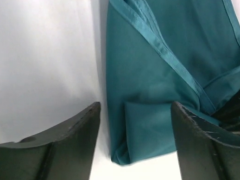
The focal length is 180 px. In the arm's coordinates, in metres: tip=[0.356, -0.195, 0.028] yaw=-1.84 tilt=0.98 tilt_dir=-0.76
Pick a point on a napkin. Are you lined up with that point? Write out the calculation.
Napkin: pixel (181, 31)
Spot straight below the gripper: (121, 102)
Offset right in the image ~ 0.083 m
Offset up in the image ~ 0.075 m
Image right, in the arm's axes = (cos(yaw), sin(yaw)) = (cos(-1.84), sin(-1.84)) = (-0.266, -0.964)
Image up, in the arm's axes = (-sin(yaw), cos(yaw)) = (0.964, -0.266)
Move = offset right * image right + offset up * image up = 0.083 * (-0.266, -0.964) + 0.075 * (0.964, -0.266) = (0.050, -0.100) m
Target = tip + move = (0.356, -0.195) + (0.050, -0.100) = (0.406, -0.295) m
Length of the move = sqrt(0.050**2 + (-0.100)**2) = 0.112 m
Lined up (within 0.02 m)? 0.112 >= 0.02, so no
